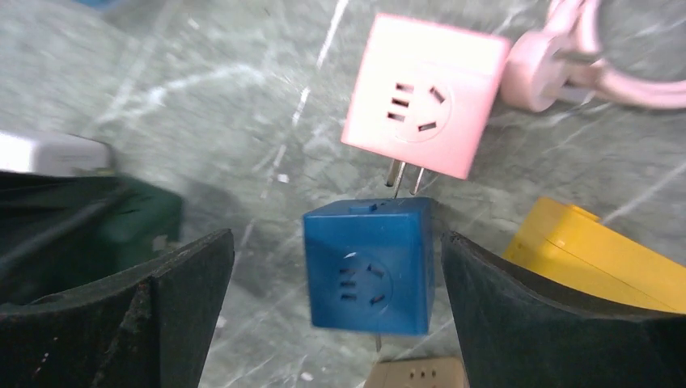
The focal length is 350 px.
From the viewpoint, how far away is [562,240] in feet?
0.461

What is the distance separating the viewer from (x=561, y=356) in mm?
62

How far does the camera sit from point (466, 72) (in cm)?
14.3

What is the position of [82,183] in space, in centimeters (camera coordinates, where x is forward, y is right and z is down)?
(18.0, -13.8, -0.4)

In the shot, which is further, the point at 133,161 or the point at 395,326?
the point at 133,161

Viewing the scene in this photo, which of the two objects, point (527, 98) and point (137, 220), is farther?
point (137, 220)

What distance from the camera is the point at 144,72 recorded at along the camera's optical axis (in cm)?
26.4

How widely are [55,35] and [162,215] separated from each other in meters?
0.214

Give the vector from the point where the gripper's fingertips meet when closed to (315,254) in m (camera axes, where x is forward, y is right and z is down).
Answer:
(0.023, -0.011, 0.012)

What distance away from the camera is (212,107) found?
0.250 metres

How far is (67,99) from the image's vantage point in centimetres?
29.1

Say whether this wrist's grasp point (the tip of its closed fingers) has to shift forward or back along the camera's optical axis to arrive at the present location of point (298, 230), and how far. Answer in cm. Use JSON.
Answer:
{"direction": "forward", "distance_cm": 9.1}

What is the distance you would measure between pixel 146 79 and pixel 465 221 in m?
0.252

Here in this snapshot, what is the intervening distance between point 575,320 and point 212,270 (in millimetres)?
111

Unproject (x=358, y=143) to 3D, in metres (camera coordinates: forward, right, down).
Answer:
(0.160, 0.004, -0.022)

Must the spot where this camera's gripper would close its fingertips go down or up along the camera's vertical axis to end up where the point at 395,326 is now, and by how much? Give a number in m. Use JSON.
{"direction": "down", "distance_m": 0.044}

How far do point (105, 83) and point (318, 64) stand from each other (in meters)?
0.182

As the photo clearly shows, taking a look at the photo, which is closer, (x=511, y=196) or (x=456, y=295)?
(x=456, y=295)

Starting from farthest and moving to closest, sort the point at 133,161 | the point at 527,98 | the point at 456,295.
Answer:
the point at 133,161 > the point at 527,98 > the point at 456,295

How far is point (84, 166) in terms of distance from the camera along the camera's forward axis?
262 millimetres

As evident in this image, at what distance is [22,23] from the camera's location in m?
0.296

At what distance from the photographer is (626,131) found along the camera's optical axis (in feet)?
0.587

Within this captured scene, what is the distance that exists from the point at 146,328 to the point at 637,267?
6.65 inches

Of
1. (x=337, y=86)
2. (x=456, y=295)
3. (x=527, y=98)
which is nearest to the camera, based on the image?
(x=456, y=295)

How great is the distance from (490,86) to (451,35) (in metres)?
0.026

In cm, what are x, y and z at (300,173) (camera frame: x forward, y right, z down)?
(23.5, -3.3, -1.3)

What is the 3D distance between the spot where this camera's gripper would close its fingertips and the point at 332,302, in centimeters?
4.2
